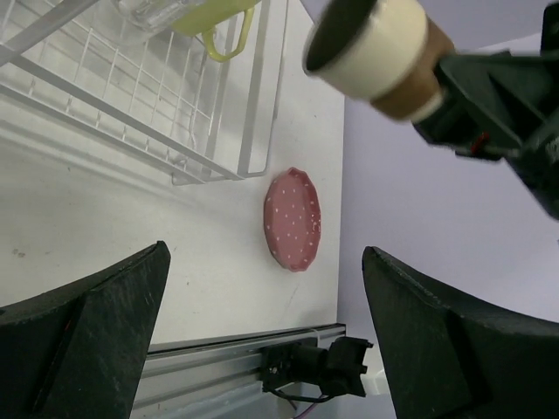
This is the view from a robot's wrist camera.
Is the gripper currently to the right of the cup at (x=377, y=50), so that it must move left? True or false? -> False.
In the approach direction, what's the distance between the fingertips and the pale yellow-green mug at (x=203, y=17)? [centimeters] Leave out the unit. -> 28.8
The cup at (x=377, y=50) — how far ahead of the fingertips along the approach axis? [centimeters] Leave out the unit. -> 11.5
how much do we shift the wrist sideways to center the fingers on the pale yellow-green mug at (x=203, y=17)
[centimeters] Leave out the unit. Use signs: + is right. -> -7.4
